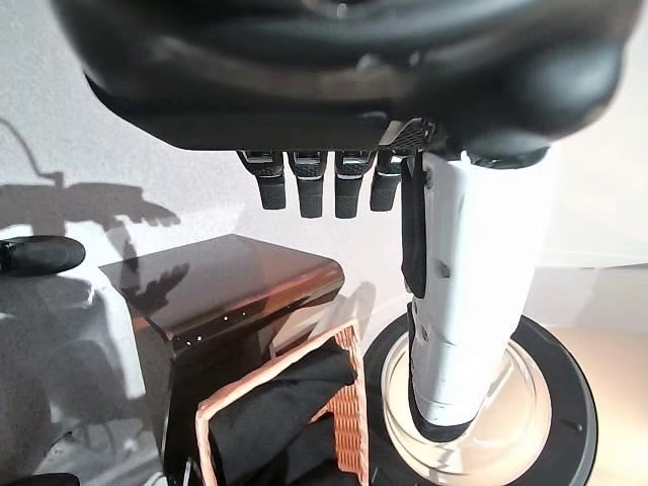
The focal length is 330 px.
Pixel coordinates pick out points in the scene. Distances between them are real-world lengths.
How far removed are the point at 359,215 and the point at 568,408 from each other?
2.357ft

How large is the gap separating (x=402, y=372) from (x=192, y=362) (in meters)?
0.408

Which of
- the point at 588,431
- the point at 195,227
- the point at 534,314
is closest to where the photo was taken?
the point at 588,431

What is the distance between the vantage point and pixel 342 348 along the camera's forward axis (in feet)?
1.486

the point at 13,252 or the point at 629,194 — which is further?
the point at 629,194

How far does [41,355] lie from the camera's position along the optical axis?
513mm

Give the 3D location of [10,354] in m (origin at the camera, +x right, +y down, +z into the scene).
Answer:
(-0.493, 0.181, 0.488)

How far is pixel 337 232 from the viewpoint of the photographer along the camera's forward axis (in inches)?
38.79

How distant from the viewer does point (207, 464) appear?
0.320 meters

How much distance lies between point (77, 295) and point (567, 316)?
1496mm

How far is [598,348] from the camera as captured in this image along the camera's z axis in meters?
0.847

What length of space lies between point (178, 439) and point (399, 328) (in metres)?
0.455

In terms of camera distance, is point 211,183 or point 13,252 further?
point 211,183

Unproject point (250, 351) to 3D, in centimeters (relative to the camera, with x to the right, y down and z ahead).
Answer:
(-10.6, 14.9, 42.0)

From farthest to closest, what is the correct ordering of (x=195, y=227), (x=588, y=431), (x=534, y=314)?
(x=534, y=314)
(x=195, y=227)
(x=588, y=431)

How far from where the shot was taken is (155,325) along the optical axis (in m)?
0.352

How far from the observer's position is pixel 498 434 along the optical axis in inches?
19.05

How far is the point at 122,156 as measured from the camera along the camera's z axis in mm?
603

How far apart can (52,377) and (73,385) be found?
35mm

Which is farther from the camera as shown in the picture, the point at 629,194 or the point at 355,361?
the point at 629,194

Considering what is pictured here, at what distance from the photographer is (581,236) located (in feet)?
5.030

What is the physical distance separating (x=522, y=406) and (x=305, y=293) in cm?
37.8

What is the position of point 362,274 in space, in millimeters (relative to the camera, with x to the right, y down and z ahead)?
(103, 123, 1059)
